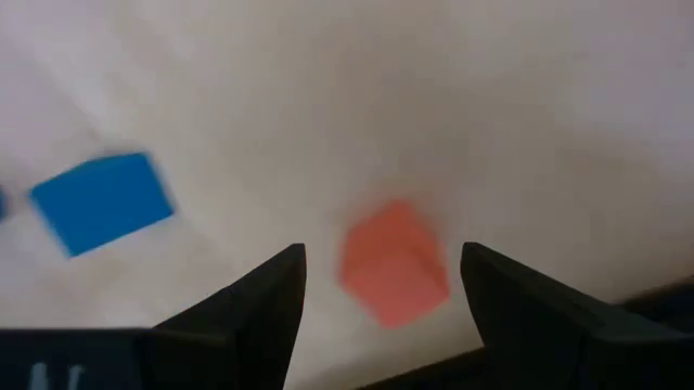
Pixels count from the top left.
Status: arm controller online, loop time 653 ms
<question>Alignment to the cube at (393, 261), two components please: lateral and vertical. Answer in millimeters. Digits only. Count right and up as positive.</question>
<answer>5, -6</answer>
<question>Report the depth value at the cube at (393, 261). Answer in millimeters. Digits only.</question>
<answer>118</answer>
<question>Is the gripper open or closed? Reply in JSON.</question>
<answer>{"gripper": "open"}</answer>
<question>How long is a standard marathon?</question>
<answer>About 42.2 kilometres</answer>
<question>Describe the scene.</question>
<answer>A dark two-fingered gripper reaches in from the bottom of the view over a pale surface. A blurry reddish block sits between its fingers, and a blue block lies off to the left. Part of another dark blue item shows at the left edge.</answer>
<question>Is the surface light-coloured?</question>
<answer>Yes, it's pale.</answer>
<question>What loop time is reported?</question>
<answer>The reported loop time is 653 ms.</answer>
